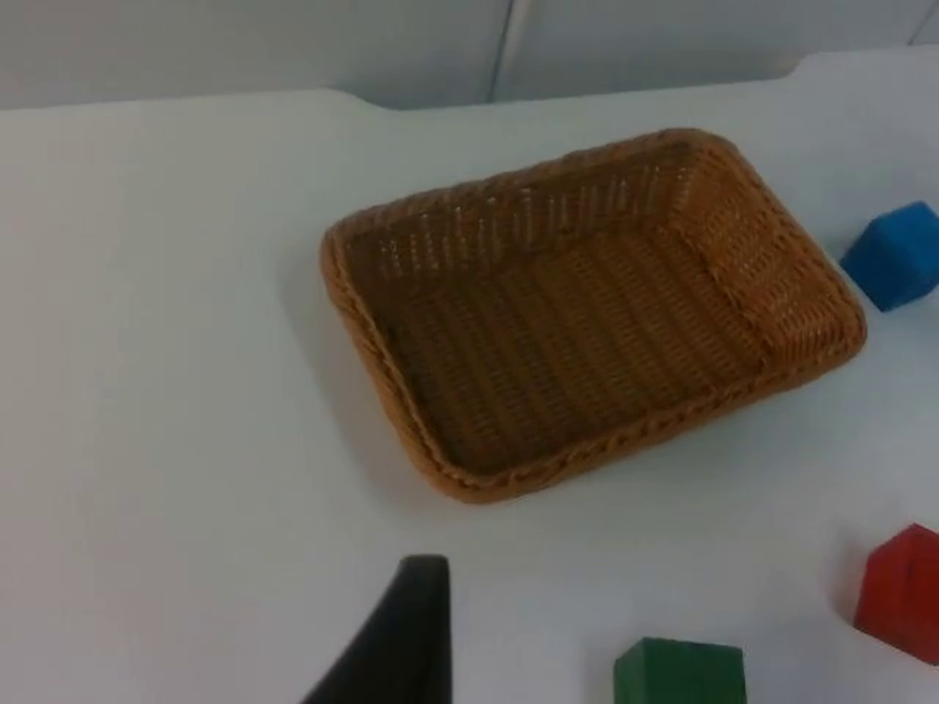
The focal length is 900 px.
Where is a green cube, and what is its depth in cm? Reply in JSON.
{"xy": [678, 673], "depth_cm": 42.4}
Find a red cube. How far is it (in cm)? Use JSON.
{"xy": [903, 591], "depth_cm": 46.9}
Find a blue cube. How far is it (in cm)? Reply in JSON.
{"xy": [898, 257], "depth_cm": 60.8}
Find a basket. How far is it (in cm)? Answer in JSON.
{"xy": [587, 314], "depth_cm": 57.7}
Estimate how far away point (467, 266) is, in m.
0.574
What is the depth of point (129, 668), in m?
0.431
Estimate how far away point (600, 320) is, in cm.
57.6
